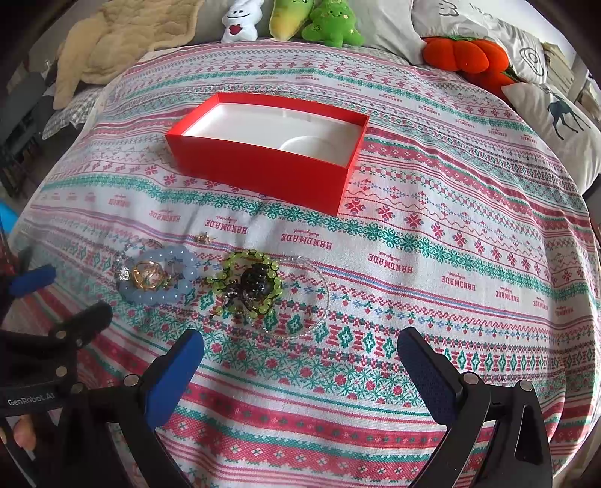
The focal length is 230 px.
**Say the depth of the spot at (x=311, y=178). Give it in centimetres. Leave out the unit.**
16.6

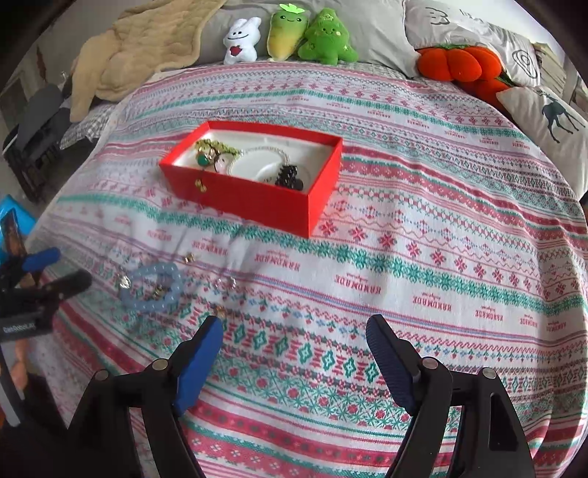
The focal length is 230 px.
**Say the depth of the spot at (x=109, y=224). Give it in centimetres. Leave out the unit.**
22.2

